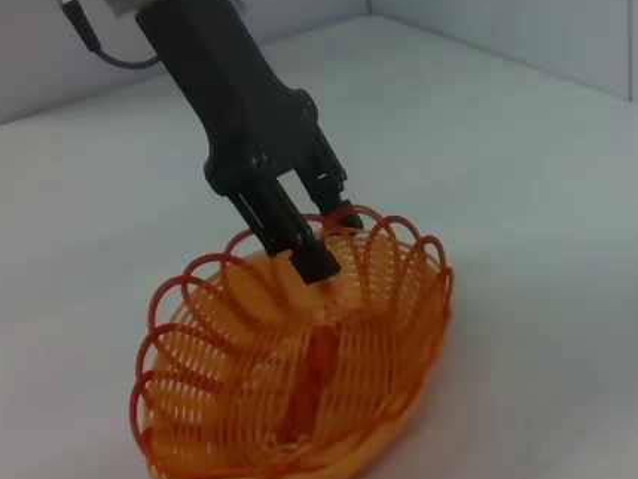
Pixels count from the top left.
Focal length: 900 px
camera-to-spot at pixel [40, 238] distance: 617 mm
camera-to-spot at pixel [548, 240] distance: 490 mm
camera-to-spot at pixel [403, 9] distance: 892 mm
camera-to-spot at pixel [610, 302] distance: 429 mm
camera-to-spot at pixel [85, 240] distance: 604 mm
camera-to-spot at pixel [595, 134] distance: 598 mm
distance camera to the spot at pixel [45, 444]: 422 mm
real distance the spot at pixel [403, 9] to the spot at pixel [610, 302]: 534 mm
